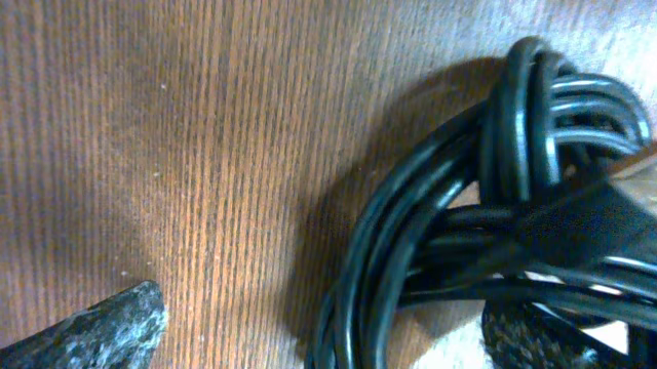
In camera coordinates, the surface at (481, 18) has a depth of 0.097 metres.
The camera sees the surface at (433, 207) at a depth of 0.084 metres.
The estimated distance from the surface at (157, 100) to the surface at (433, 207) is 0.079 metres.
Between the surface at (481, 18) and the surface at (518, 352), the distance is 0.091 metres.
The distance from the camera to the surface at (385, 240) is 0.087 metres.
The depth at the surface at (157, 100) is 0.090 metres.
